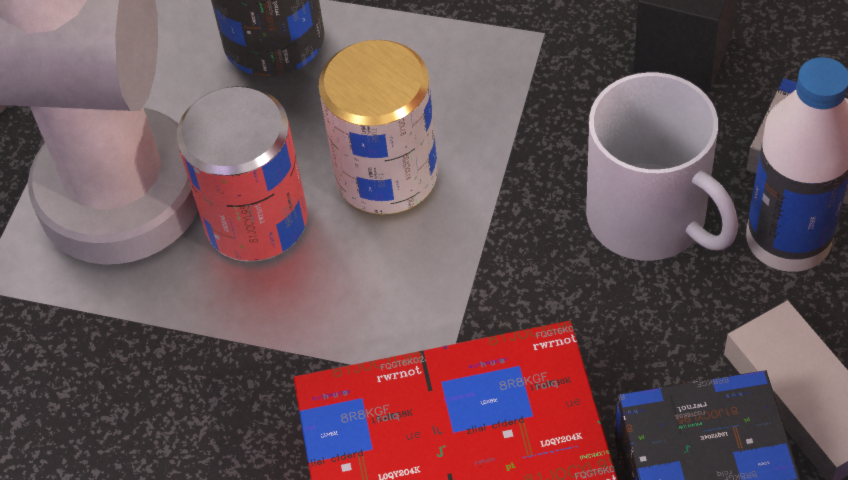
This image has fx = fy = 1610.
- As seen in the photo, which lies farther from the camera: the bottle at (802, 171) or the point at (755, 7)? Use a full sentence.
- Comparing the bottle at (802, 171) with the point at (755, 7), the object at greater depth is the point at (755, 7).
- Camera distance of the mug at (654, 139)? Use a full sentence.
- The mug at (654, 139) appears at a camera distance of 1124 millimeters.
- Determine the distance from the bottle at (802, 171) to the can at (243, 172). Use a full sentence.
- Taking depth into account, the bottle at (802, 171) and the can at (243, 172) are 355 millimeters apart.
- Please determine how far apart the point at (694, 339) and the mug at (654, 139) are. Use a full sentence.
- The distance from the point at (694, 339) to the mug at (654, 139) is 148 millimeters.
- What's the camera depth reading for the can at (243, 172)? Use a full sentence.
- Looking through the camera, the can at (243, 172) is about 1038 millimeters away.
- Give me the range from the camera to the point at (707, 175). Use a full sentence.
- The point at (707, 175) is at a depth of 1036 millimeters.
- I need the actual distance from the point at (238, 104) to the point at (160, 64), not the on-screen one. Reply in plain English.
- Straight-line distance, the point at (238, 104) to the point at (160, 64): 193 millimeters.
